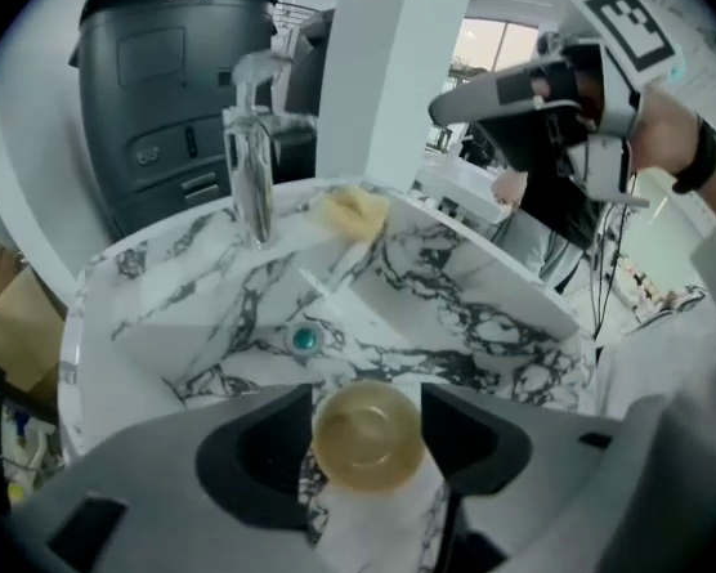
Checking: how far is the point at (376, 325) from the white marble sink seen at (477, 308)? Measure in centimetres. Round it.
16 centimetres

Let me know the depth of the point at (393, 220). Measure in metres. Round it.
0.30 metres

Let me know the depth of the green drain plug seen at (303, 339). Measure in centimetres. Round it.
28 centimetres

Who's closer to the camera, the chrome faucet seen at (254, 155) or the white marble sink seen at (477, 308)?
the chrome faucet

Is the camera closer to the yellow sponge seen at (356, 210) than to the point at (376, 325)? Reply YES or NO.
YES

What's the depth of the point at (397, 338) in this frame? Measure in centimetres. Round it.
30 centimetres

